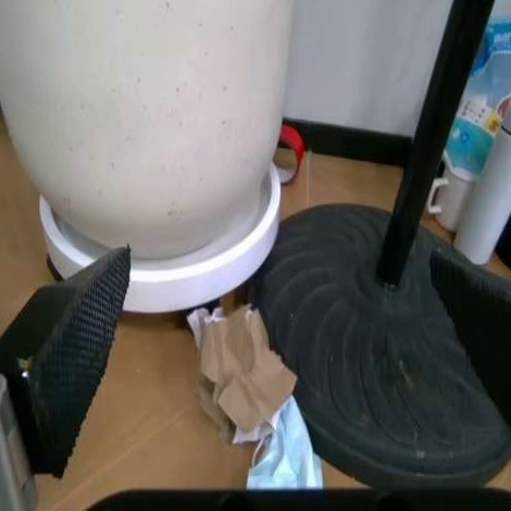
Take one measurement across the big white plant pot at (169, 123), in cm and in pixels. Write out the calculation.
Actual size: about 33.4 cm
Opposite edges: (7, 123), (281, 123)
Size in pixels = 281 - 7 = 274 px
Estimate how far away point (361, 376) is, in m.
0.45
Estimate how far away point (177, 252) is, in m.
0.47
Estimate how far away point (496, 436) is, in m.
0.42
